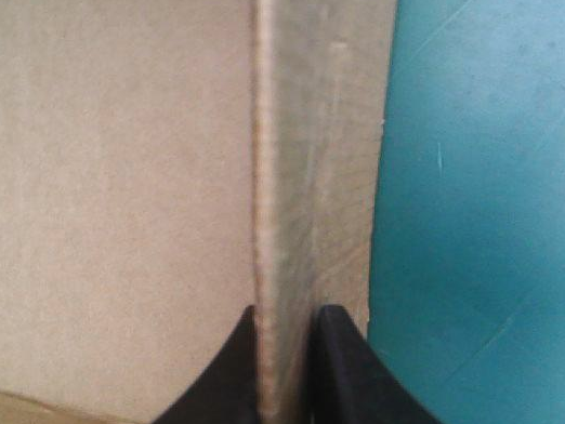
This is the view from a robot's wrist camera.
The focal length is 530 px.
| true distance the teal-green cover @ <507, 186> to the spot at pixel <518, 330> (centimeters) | 4 |
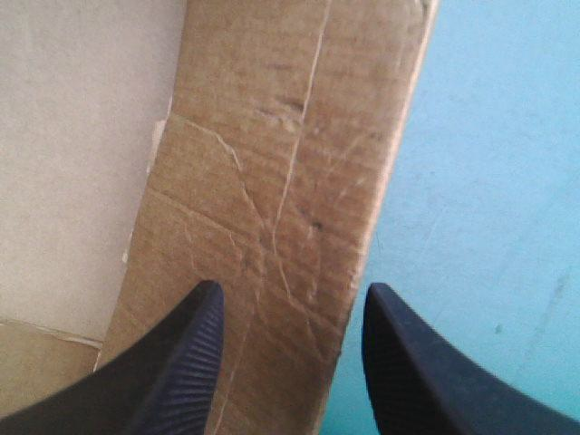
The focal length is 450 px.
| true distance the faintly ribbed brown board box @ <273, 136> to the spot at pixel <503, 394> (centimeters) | 9 |
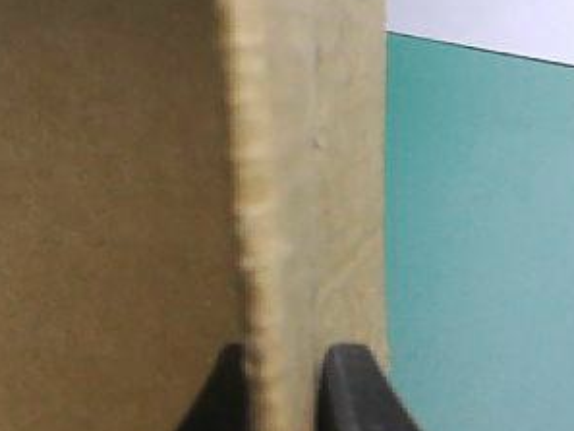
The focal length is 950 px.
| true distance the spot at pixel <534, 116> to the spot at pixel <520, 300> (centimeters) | 13 |
